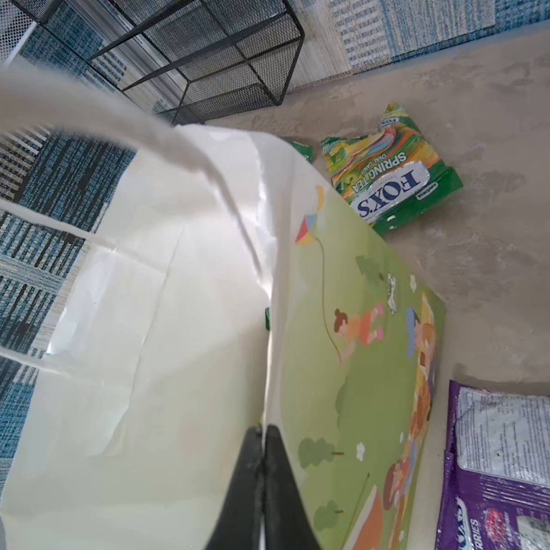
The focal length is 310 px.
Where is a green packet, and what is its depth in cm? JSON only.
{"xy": [393, 178], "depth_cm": 35.1}
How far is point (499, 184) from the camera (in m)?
0.314
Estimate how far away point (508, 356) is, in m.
0.260
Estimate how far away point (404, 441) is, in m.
0.207
